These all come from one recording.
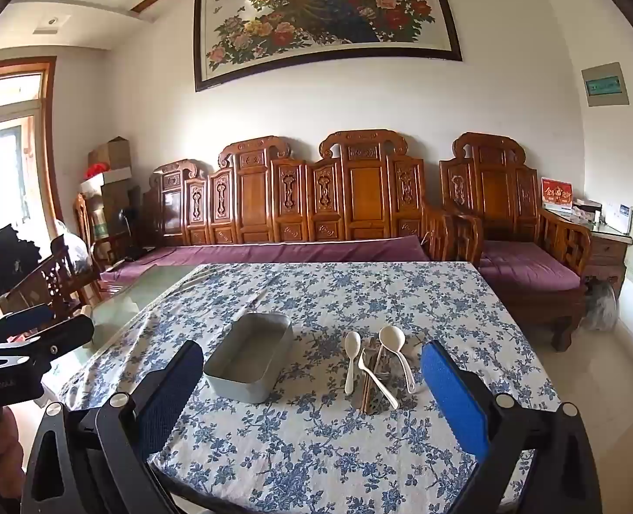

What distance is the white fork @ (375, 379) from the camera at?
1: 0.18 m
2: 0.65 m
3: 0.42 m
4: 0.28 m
3

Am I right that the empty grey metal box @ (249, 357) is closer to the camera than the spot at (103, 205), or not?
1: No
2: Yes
2

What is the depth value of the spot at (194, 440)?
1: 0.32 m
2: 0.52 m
1

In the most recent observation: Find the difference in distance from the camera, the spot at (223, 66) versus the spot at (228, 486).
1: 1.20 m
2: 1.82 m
1

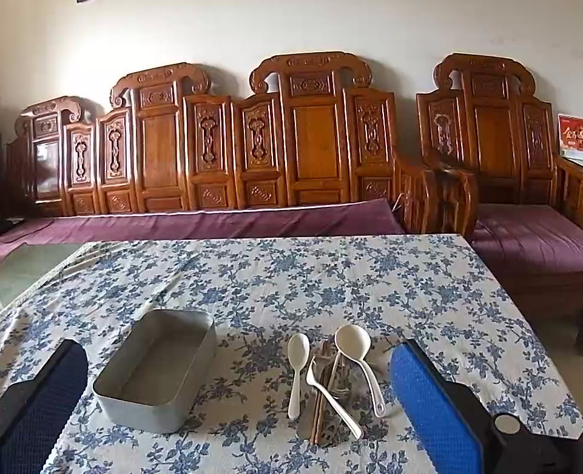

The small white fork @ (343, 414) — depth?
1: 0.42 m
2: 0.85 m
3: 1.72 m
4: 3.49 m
1

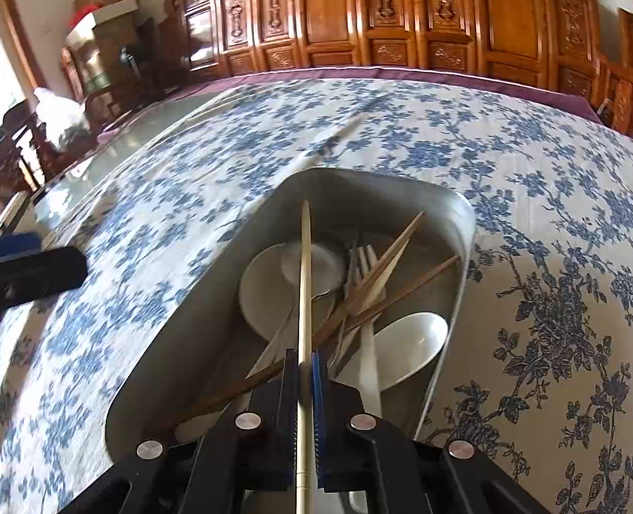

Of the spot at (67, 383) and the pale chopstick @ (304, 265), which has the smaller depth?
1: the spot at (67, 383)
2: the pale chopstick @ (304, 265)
2

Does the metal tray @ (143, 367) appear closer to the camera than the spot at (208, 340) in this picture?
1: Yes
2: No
1

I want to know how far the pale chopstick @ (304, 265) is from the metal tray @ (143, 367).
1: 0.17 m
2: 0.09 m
2

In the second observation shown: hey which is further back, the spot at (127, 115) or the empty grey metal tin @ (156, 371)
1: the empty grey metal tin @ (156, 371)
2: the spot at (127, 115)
2

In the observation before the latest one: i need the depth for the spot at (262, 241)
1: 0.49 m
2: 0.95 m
2

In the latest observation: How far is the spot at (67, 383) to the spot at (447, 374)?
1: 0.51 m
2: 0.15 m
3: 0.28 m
3

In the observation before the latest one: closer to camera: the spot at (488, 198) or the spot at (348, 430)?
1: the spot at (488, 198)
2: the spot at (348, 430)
2

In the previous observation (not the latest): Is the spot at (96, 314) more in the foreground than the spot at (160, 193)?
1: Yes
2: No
1

